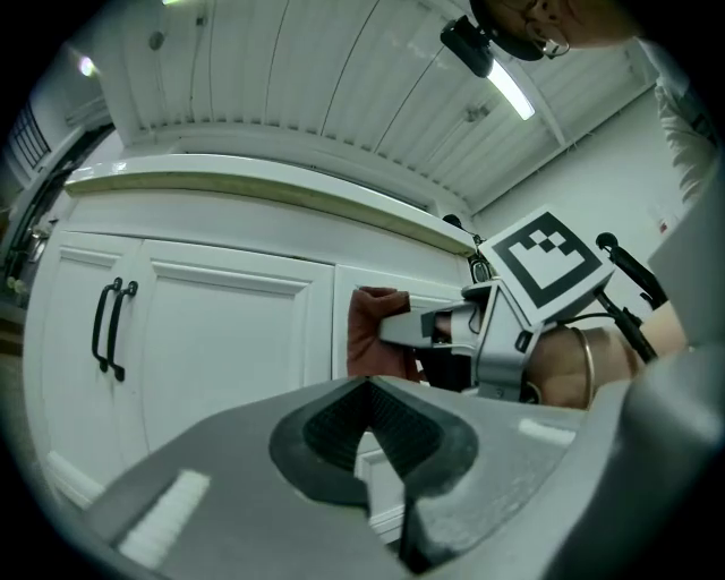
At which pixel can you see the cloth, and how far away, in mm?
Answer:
(x=369, y=330), 171 millimeters
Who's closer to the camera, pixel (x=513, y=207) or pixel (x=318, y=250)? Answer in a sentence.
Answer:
Comparing how far pixel (x=513, y=207) and pixel (x=318, y=250) are from the camera, the nearer is pixel (x=318, y=250).
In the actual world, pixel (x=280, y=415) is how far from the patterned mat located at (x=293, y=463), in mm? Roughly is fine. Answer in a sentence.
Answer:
This photo doesn't show any patterned mat.
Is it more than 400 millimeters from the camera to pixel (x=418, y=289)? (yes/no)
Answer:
no
